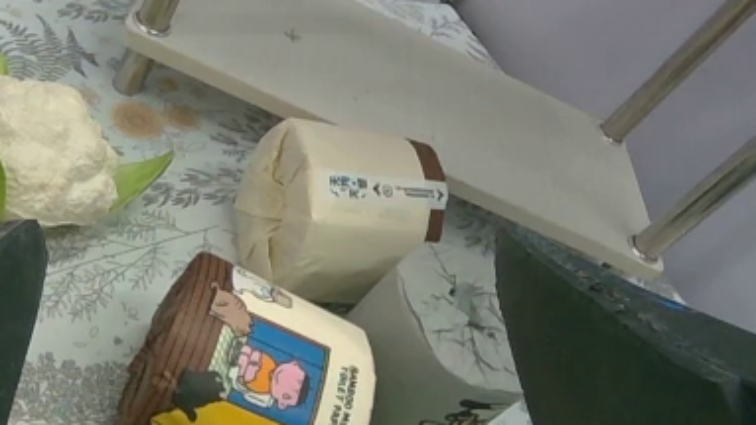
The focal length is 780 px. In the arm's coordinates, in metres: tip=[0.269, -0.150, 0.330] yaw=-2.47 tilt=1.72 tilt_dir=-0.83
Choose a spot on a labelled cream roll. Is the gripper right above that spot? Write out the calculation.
Labelled cream roll: pixel (336, 202)
Spot straight below the gripper: below the image
Offset right in the image ≈ 0.134 m
Offset up in the image ≈ 0.247 m
Image right, in the arm's axes = (cos(yaw), sin(yaw)) = (cos(-2.47), sin(-2.47)) = (-0.783, -0.622)
Image up, in the arm's axes = (-sin(yaw), cos(yaw)) = (0.622, -0.783)
Move = offset right × image right + offset up × image up = 0.134 × (-0.783, -0.622) + 0.247 × (0.622, -0.783) = (0.049, -0.277) m
New position = tip + move = (0.269, -0.150) + (0.049, -0.277) = (0.318, -0.427) m
Distance to move = √(0.049² + (-0.277)²) = 0.281 m
Lined up (within 0.02 m)? 0.281 ≥ 0.02, so no
